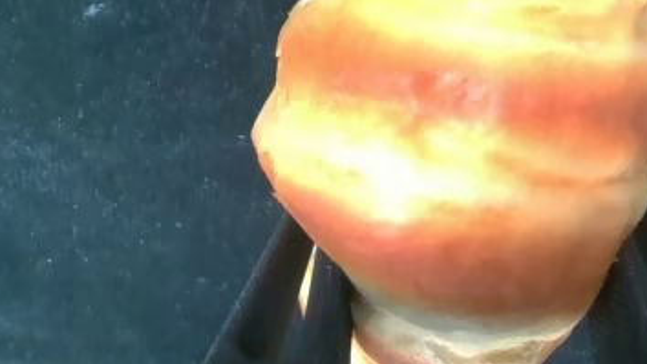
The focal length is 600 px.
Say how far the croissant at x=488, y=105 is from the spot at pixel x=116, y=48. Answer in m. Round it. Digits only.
0.08
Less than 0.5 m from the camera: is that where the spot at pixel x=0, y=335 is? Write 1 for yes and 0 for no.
1
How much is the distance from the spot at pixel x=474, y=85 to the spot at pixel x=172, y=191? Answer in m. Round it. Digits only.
0.09
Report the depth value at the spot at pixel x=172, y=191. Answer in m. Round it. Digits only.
0.15
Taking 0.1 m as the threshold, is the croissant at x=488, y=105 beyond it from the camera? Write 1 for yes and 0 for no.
0
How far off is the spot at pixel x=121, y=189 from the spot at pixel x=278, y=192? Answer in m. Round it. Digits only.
0.07
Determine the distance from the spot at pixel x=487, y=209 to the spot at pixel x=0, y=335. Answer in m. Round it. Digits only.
0.18
